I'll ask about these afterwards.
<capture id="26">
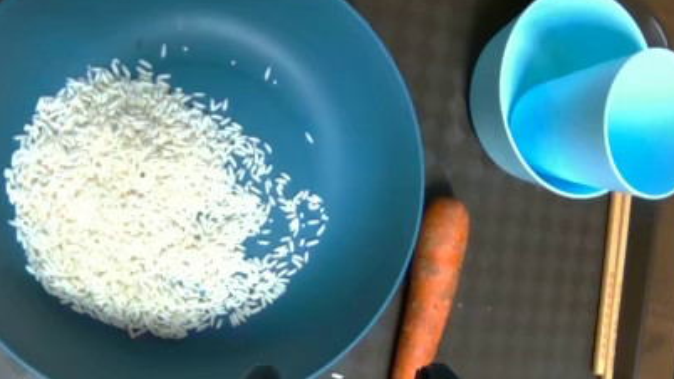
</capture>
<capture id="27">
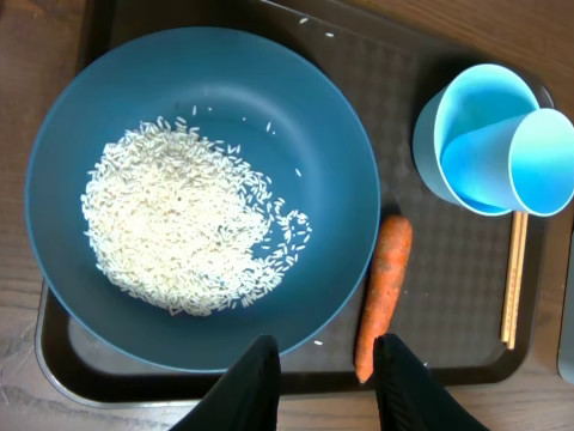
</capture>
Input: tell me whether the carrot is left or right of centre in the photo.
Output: right
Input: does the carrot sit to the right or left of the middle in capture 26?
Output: right
